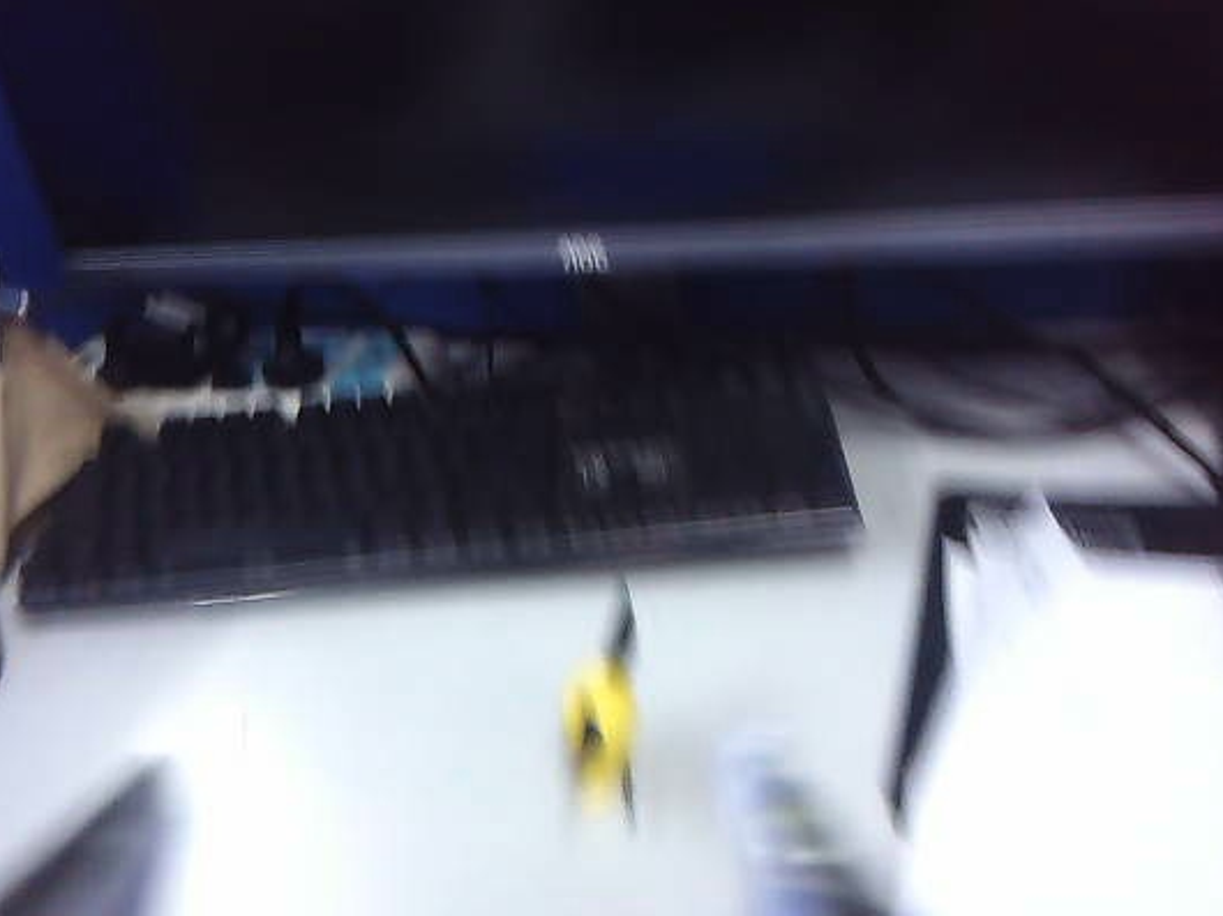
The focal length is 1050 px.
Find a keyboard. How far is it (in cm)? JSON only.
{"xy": [614, 460], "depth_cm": 53.2}
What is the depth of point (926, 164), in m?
0.47
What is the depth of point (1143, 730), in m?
0.41
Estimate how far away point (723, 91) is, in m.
0.46
